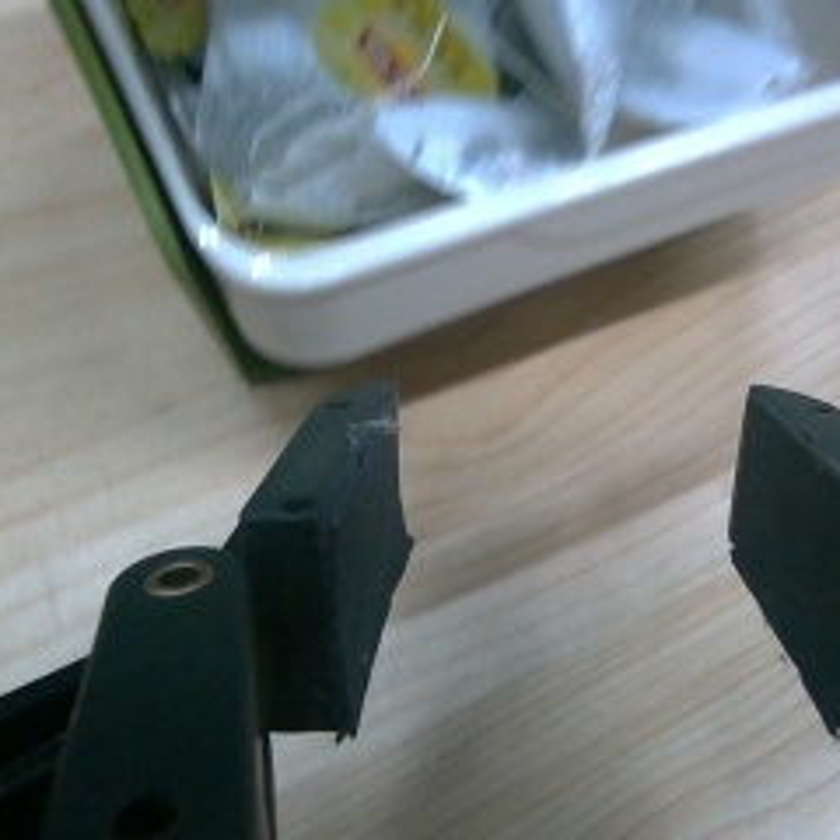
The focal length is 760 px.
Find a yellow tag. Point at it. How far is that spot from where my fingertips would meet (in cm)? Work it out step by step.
Where the fingertips would meet: pixel (565, 471), depth ≈ 11.4 cm
Yellow tag: pixel (393, 43), depth ≈ 13.4 cm
Ahead = object depth - fingertip depth = 13.4 - 11.4 = 2.0 cm
Right of the fingertips ≈ -2.9 cm
Down from the fingertips ≈ -7.4 cm
Straight-line distance = √(ahead² + right² + down²) = √(2.0² + (-2.9)² + (-7.4)²) = 8.2 cm
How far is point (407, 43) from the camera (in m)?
0.135
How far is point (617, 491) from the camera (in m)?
0.160
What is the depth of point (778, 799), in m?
0.129
